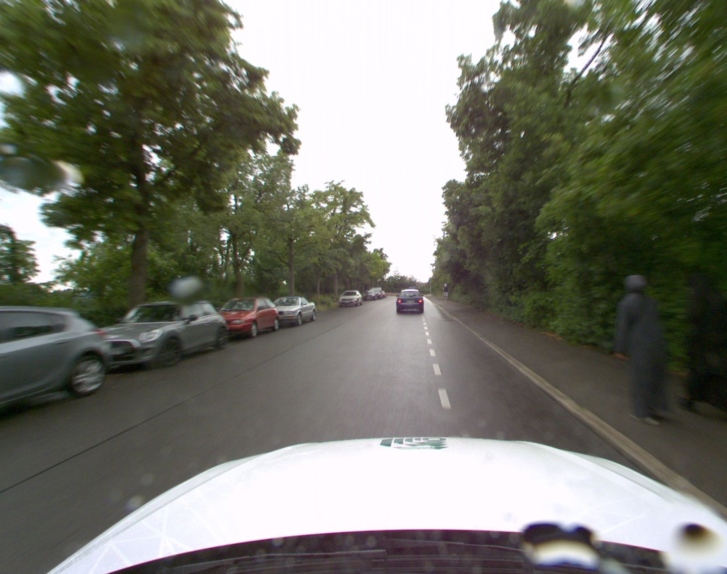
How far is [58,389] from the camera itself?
645 cm

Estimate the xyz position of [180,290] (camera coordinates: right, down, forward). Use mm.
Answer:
(-9746, 178, 23160)

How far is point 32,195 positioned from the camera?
50.2ft

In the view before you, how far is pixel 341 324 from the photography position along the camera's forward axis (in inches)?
702

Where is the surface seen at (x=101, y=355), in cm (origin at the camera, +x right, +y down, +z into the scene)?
(-422, 111, 716)

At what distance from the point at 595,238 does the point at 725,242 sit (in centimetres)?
210

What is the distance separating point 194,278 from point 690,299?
2428 centimetres

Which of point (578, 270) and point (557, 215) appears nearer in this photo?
point (557, 215)

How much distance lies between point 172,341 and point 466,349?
6752 mm

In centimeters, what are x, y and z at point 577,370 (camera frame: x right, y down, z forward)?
(360, 139, 636)

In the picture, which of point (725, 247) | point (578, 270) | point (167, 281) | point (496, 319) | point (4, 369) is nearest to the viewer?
point (725, 247)

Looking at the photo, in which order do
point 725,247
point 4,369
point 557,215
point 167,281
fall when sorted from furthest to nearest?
point 167,281 > point 557,215 > point 4,369 > point 725,247

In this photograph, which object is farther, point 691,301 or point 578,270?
point 578,270

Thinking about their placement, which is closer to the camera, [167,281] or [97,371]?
[97,371]

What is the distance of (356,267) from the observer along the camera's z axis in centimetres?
5168

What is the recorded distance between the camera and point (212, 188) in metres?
11.8

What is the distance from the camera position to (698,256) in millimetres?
4890

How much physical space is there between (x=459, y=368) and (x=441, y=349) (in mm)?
2371

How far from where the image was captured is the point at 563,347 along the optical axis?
28.3 feet

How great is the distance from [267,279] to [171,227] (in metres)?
21.1

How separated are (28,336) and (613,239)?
31.2ft

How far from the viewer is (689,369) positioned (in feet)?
12.9

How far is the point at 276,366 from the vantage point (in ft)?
27.4
